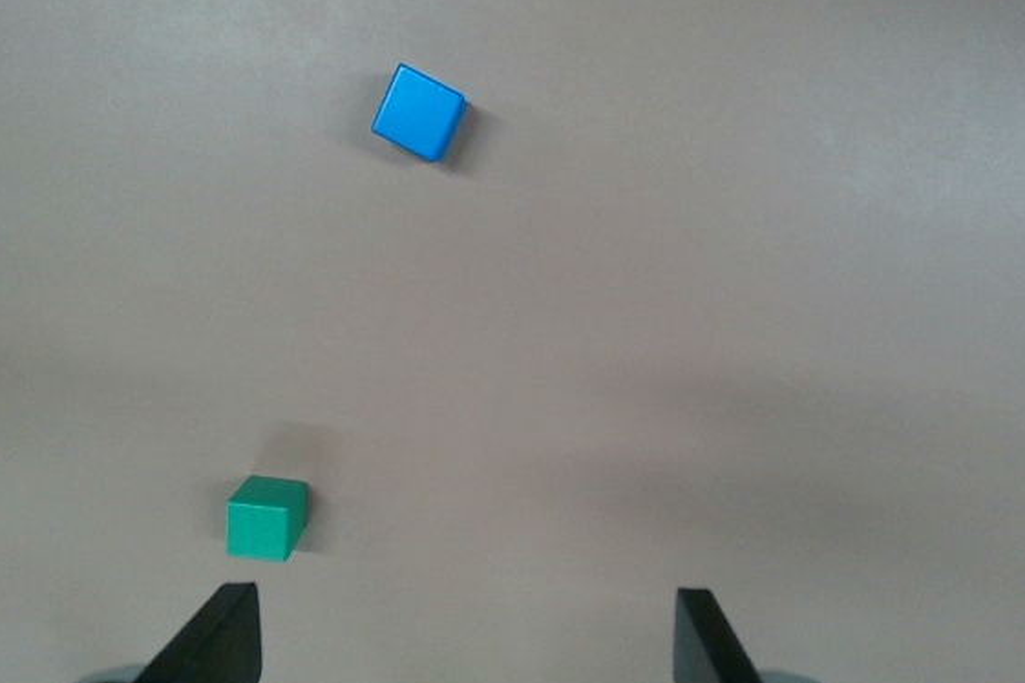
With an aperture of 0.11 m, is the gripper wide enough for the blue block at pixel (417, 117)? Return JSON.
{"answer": true}
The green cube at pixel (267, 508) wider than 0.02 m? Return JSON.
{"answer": true}
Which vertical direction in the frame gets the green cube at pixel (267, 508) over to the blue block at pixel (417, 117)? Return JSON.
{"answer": "up"}
